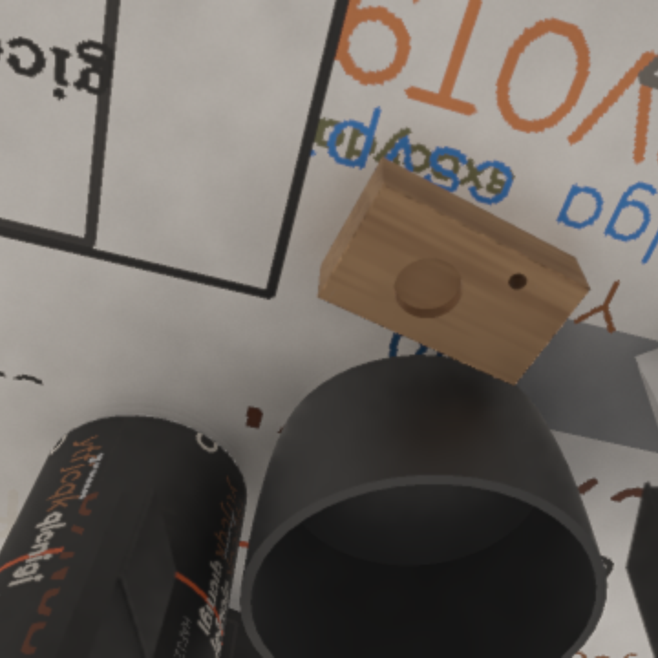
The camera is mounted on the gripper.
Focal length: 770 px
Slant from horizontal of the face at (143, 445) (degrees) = 90
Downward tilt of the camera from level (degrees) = 57
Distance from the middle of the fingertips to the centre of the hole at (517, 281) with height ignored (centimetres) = 4
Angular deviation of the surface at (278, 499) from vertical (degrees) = 1
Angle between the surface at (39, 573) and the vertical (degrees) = 0
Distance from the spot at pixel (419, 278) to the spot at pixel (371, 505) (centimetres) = 11
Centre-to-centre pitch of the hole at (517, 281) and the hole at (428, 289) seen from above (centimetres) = 3
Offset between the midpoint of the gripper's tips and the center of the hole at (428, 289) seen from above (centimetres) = 2
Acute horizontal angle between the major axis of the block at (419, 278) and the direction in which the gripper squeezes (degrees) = 30
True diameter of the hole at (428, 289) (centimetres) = 2
